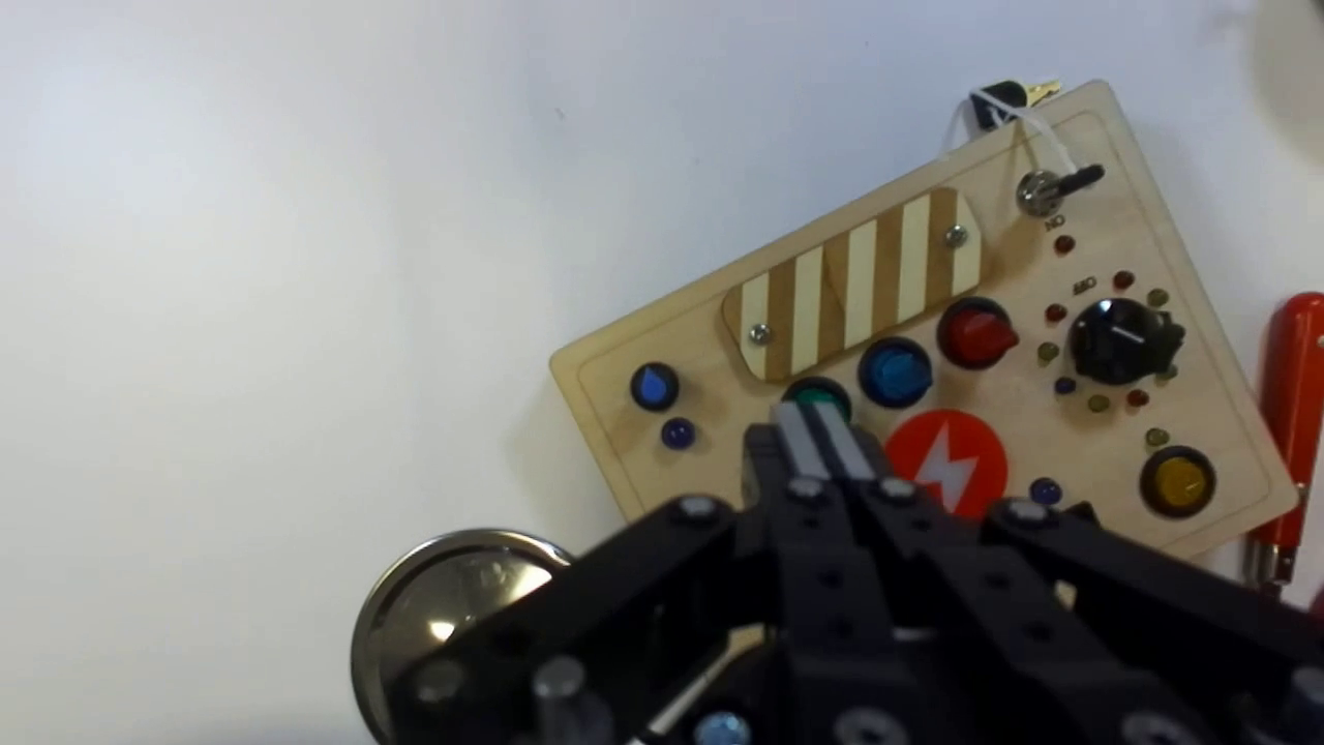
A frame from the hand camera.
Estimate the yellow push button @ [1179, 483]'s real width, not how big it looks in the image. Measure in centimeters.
Around 2.2 centimeters, I'd say.
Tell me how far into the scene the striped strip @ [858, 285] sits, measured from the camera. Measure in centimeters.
Looks like 22.9 centimeters.
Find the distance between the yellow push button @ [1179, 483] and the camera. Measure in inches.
9.0 inches, roughly.
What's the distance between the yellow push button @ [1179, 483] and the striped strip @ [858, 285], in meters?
Roughly 0.113 meters.
